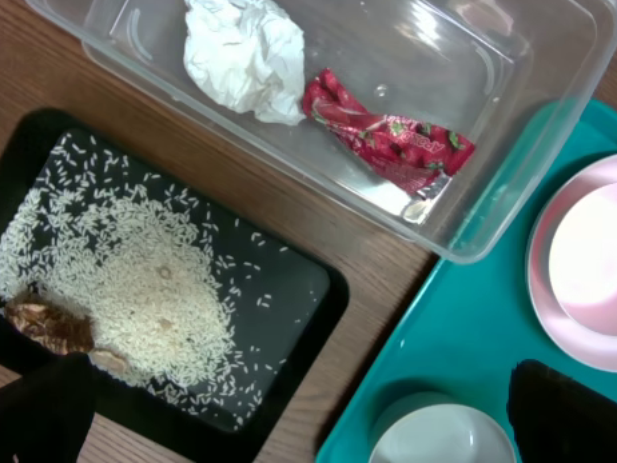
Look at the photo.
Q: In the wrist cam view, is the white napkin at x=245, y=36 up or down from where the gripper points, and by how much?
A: 0.057 m up.
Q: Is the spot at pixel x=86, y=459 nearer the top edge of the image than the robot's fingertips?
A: No.
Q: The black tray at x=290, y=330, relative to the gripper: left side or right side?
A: Left.
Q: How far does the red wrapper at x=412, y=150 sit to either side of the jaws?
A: 0.076 m to the right.
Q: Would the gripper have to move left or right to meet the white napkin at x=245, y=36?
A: Left.
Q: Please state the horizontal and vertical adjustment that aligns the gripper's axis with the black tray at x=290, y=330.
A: 0.011 m to the left; 0.169 m down.
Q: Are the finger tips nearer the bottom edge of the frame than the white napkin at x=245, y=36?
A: Yes.
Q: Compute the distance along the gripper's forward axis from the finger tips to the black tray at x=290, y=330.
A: 0.218 m.
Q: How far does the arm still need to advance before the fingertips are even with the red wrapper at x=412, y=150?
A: 0.228 m.
